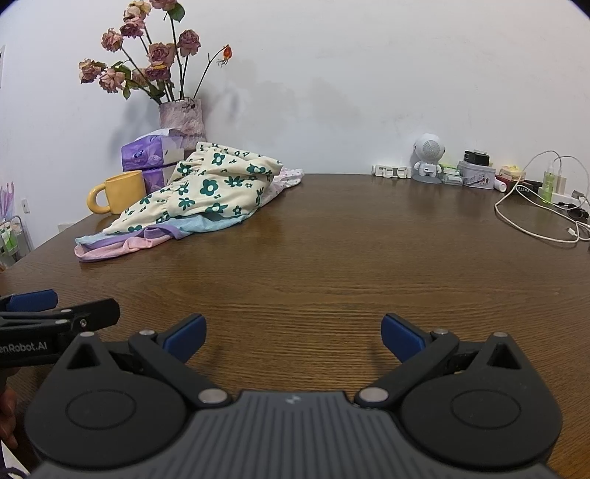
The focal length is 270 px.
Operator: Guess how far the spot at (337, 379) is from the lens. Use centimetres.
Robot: The depth is 15.6 centimetres.
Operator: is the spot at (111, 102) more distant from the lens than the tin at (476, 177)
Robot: yes
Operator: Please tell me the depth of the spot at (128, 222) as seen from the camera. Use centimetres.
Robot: It's about 36.7 centimetres away.
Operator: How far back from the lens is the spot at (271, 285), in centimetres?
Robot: Somewhere near 25.5 centimetres.
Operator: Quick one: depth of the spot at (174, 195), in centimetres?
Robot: Its depth is about 39.6 centimetres.
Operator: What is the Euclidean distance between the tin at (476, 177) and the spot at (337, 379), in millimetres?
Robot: It comes to 703 millimetres.
